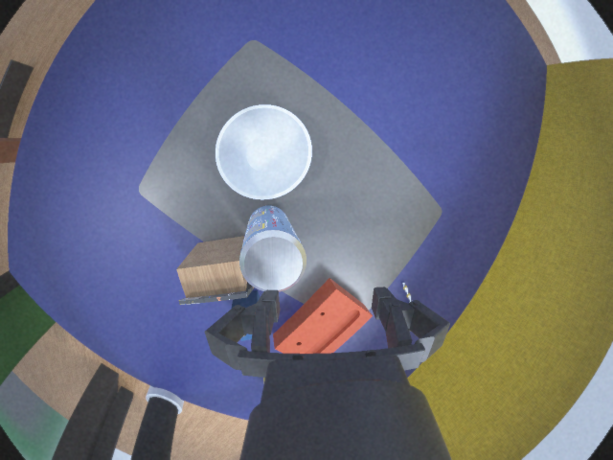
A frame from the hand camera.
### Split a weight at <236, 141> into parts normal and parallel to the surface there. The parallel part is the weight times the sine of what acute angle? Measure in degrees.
45

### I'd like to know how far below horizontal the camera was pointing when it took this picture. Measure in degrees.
72

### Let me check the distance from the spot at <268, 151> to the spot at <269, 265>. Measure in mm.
162

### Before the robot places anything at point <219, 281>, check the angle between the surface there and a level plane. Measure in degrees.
0

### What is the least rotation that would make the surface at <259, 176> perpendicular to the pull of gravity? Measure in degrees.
37

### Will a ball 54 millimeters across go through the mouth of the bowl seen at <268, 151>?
Yes

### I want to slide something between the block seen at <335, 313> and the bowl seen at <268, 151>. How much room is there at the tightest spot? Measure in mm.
146

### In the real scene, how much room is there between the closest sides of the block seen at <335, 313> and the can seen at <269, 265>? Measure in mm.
95

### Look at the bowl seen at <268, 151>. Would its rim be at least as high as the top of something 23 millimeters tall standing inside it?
Yes

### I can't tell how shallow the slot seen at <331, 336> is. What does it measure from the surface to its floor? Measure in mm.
8

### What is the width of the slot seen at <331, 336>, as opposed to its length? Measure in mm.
22

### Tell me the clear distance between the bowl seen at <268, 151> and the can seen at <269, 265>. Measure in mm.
12

